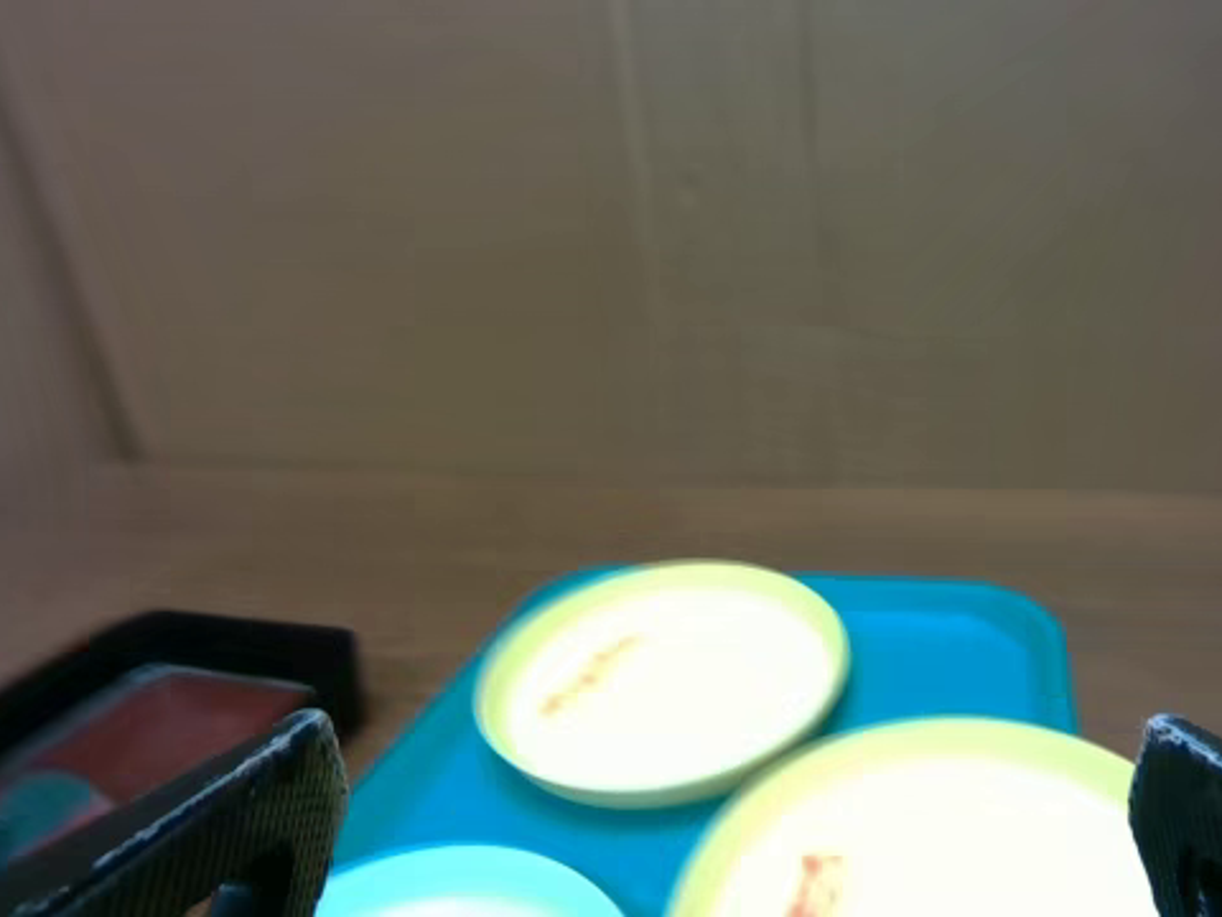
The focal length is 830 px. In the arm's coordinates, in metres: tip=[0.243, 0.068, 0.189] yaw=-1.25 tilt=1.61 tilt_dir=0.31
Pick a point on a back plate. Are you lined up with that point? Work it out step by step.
Back plate: at (663, 676)
Going straight down, the gripper lands: below the picture
Offset right in the picture: about -0.062 m
Offset up in the picture: about 0.285 m
Picture right, in the arm's axes = (cos(yaw), sin(yaw)) = (cos(-1.25), sin(-1.25)) = (0.315, -0.949)
Picture up, in the arm's axes = (-sin(yaw), cos(yaw)) = (0.949, 0.315)
Move = offset right * picture right + offset up * picture up = -0.062 * (0.315, -0.949) + 0.285 * (0.949, 0.315) = (0.251, 0.149) m
New position = tip + move = (0.243, 0.068) + (0.251, 0.149) = (0.494, 0.217) m
Length of the move = sqrt(0.251^2 + 0.149^2) = 0.292 m
Lined up (within 0.02 m)? 0.292 >= 0.02, so no
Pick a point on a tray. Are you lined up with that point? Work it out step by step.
Tray: at (999, 650)
Going straight down, the gripper lands: below the picture
Offset right in the picture: about 0.114 m
Offset up in the picture: about 0.283 m
Picture right, in the arm's axes = (cos(yaw), sin(yaw)) = (cos(-1.25), sin(-1.25)) = (0.315, -0.949)
Picture up, in the arm's axes = (-sin(yaw), cos(yaw)) = (0.949, 0.315)
Move = offset right * picture right + offset up * picture up = 0.114 * (0.315, -0.949) + 0.283 * (0.949, 0.315) = (0.304, -0.019) m
New position = tip + move = (0.243, 0.068) + (0.304, -0.019) = (0.547, 0.049) m
Length of the move = sqrt(0.304^2 + (-0.019)^2) = 0.305 m
Lined up (within 0.02 m)? 0.305 >= 0.02, so no
